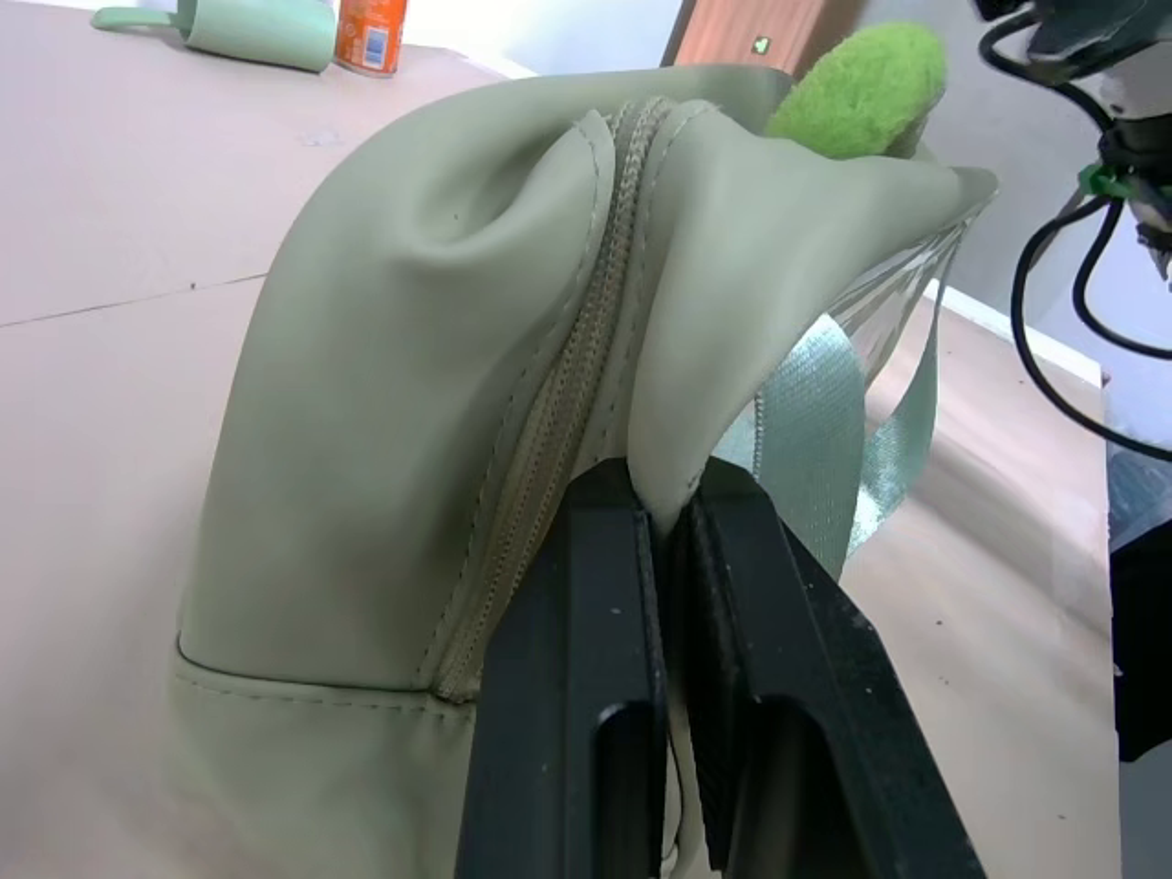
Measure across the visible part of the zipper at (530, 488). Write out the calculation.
Physical size ≈ 8.9 cm
Opposite edges: (465, 700), (652, 99)
Size in the image = sqrt((652 - 465)^2 + (700 - 99)^2) = 629 px
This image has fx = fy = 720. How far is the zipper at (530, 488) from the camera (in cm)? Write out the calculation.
Depth = focal length * physical size / size in the image = 720 * 8.9 / 629 = 10.2 cm
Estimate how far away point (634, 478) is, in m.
0.084
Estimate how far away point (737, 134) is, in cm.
9.8
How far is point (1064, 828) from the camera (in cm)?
21.5
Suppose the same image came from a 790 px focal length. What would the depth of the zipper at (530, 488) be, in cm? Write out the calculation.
Depth = focal length * physical size / size in the image = 790 * 8.9 / 629 = 11.2 cm
